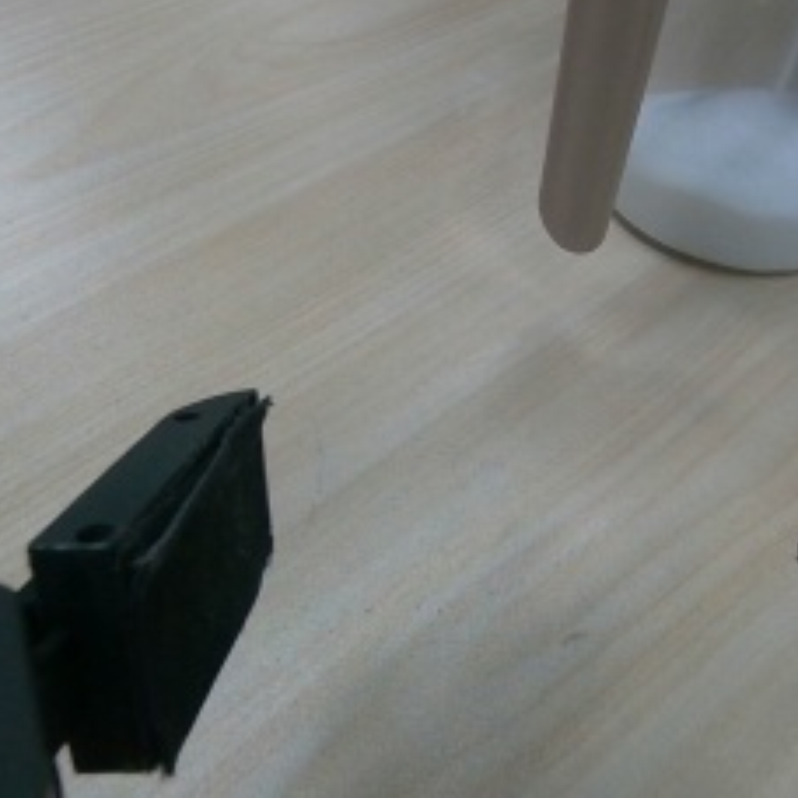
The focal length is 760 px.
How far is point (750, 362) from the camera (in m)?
0.173
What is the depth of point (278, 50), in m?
0.244
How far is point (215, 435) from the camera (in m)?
0.085
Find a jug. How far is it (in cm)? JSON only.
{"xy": [761, 71], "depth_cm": 15.4}
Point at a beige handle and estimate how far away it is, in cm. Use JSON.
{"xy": [617, 50], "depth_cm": 12.7}
